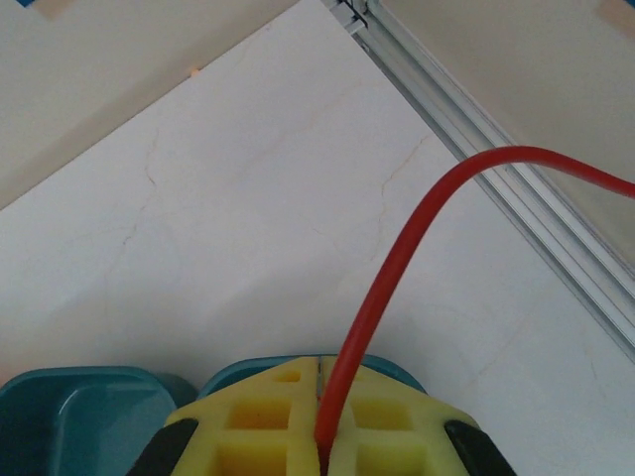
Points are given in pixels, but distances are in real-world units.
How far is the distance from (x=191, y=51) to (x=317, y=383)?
405 mm

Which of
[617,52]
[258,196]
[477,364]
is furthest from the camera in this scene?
[258,196]

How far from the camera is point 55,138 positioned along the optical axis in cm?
39.0

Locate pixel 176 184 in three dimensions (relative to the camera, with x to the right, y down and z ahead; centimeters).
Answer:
(-13.5, -5.1, 37.6)

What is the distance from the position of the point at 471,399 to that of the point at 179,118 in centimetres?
36.5

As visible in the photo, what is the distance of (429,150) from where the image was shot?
13.18 inches

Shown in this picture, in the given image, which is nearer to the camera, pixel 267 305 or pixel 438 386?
pixel 438 386

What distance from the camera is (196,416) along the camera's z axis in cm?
6.6

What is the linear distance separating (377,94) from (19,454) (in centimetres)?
42.1

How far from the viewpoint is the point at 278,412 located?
0.073 m

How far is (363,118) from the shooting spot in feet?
1.158

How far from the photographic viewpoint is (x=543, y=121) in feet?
1.011

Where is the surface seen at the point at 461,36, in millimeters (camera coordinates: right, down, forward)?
(127, -175, 335)

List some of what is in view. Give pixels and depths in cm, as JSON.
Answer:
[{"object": "aluminium rail", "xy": [516, 198], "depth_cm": 32.5}]

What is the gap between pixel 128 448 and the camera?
1.056ft

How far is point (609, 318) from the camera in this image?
0.957 ft

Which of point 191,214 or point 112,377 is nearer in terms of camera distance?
point 112,377

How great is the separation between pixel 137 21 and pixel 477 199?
1.087ft
